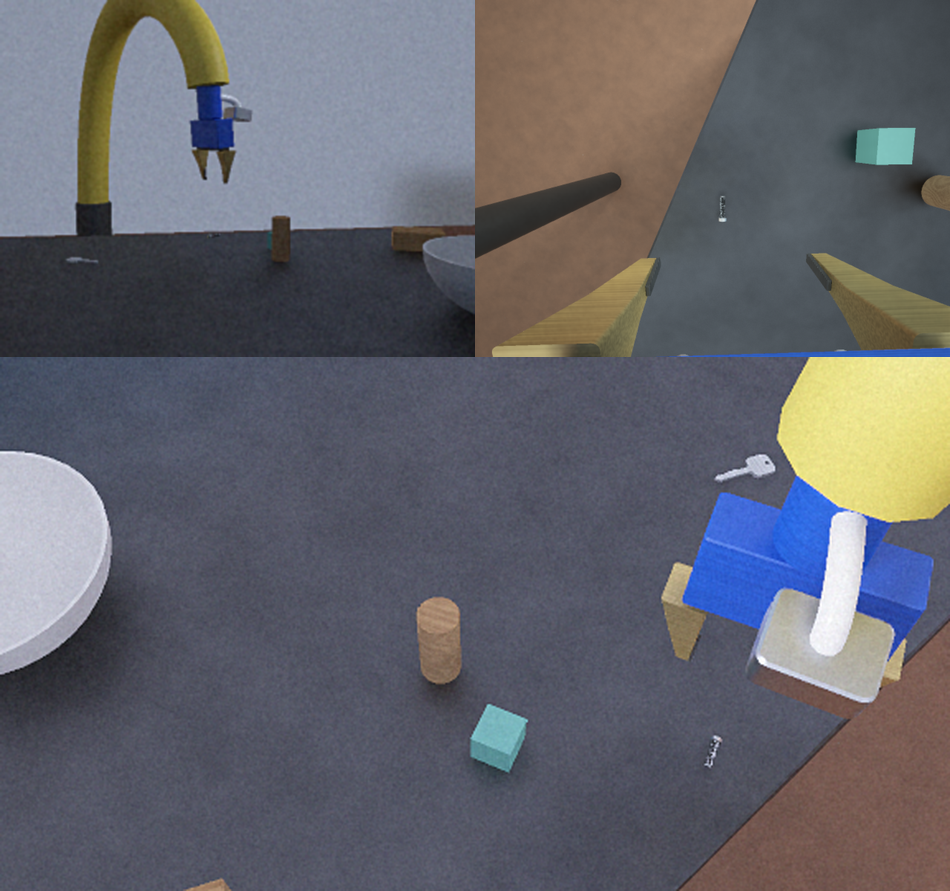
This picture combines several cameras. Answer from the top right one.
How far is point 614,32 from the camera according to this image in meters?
1.032

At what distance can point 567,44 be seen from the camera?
3.403 ft

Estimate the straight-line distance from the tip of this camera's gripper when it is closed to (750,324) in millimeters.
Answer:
164

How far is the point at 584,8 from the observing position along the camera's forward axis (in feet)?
3.342

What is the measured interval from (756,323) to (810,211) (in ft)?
0.401

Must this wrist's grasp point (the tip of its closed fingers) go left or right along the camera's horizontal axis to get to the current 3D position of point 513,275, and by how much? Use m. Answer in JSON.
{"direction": "left", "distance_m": 0.964}

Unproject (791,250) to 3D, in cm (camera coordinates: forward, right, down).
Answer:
(23.2, 7.5, 6.8)

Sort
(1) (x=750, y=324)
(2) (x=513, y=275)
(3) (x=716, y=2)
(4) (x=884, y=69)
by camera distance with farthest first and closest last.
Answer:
1. (2) (x=513, y=275)
2. (3) (x=716, y=2)
3. (1) (x=750, y=324)
4. (4) (x=884, y=69)

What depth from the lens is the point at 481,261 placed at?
1163mm

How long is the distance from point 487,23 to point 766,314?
4.864 ft

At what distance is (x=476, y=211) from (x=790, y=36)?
0.595m

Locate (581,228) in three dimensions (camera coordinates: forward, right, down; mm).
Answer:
(1145, -611, 234)

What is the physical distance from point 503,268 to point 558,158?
0.603m

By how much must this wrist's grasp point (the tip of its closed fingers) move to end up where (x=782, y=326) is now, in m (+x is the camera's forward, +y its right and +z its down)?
(0.124, 0.058, 0.107)

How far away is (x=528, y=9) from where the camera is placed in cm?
101.8

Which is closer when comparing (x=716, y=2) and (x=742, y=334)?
(x=742, y=334)

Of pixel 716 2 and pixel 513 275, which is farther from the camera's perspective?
pixel 513 275

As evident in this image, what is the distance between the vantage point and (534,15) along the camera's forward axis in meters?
1.021

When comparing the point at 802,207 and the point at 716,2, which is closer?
the point at 802,207

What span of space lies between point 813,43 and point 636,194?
1033mm

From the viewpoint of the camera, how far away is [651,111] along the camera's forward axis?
42.36 inches

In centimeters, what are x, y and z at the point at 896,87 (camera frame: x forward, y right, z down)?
(21.3, 16.0, -7.9)

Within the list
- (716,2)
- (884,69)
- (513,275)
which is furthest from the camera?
(513,275)

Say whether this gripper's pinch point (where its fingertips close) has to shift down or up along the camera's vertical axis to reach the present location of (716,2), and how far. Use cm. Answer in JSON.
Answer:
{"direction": "up", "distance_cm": 76.8}

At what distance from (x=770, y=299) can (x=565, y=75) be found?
3.949 ft

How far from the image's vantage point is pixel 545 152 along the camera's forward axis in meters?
1.097

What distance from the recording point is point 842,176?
0.732ft
